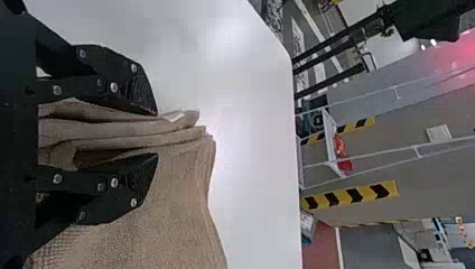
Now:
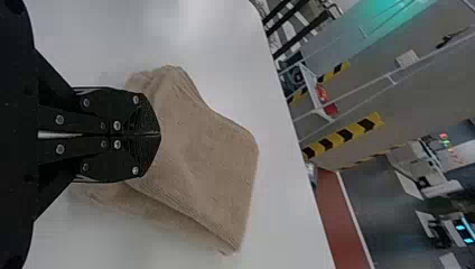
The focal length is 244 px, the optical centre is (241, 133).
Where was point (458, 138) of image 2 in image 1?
[472, 217]
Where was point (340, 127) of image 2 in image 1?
[350, 184]
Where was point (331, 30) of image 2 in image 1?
[363, 83]
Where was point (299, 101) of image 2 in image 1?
[313, 146]
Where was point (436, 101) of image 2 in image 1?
[463, 187]
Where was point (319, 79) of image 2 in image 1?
[339, 129]
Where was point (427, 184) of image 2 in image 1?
[429, 258]
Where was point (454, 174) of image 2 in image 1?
[460, 252]
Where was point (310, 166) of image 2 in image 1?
[309, 218]
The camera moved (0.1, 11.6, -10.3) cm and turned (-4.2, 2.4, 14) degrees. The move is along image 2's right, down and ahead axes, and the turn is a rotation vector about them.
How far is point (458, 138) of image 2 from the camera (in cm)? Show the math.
Match in image 1: (472, 217)
Lens distortion: small
Without the rotation = (472, 217) rotated by (4.2, -2.4, -14) degrees = (461, 141)
Disparity in x = 461 − 458 = 3 px, too small to triangulate
Estimated depth ≈ 986.0 cm
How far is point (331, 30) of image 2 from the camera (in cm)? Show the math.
Match in image 1: (363, 83)
Lens distortion: small
Without the rotation = (363, 83) rotated by (4.2, -2.4, -14) degrees = (335, 38)
Disparity in y = 38 − 30 = 8 px, too small to triangulate
Estimated depth ≈ 248.4 cm
